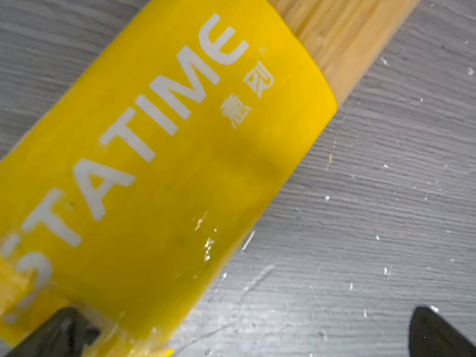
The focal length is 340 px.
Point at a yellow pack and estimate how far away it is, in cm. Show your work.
Location: (112, 215)
Opposite edges: (60, 99), (227, 261)
Span in the image = sqrt((227 - 60)^2 + (261 - 99)^2) = 233 px
Real span: about 7.4 cm
Depth = focal length * real span / span in the image = 340 * 7.4 / 233 = 10.8 cm
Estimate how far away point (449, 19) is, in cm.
18.5
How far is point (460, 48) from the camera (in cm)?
18.8
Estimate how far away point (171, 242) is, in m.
0.106
